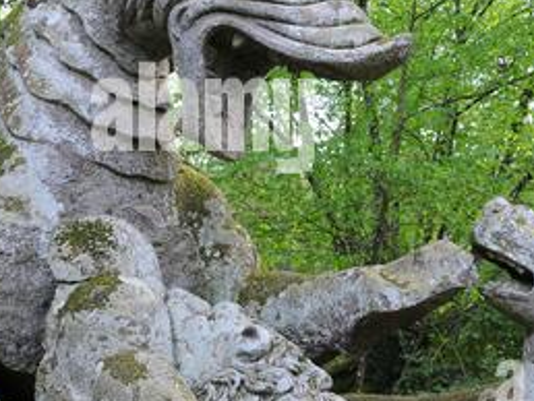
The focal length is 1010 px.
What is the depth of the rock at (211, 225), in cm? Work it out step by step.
Endpoints: (205, 175), (205, 299)
Real size ≈ 35.5 cm
Size in the image = 299 - 175 = 124 px
Distance from the camera = focal length * real size / size in the image = 1010 * 35.5 / 124 = 289.2 cm
